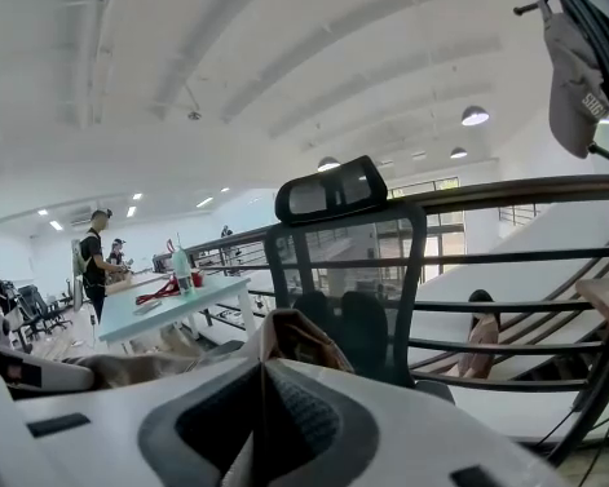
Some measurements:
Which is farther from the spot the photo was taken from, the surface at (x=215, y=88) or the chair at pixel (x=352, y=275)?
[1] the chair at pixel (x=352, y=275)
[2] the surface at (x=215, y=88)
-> 2
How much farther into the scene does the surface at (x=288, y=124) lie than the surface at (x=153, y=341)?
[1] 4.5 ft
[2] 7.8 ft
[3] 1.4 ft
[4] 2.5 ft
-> 2
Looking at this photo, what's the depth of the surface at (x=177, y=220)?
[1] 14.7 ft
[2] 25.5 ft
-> 1
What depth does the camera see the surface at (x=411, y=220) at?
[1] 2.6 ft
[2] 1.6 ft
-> 2
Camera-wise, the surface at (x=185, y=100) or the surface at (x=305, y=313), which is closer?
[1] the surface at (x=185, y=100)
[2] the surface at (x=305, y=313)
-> 2
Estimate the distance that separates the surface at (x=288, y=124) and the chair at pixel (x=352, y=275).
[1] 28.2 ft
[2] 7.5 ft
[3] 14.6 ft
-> 3
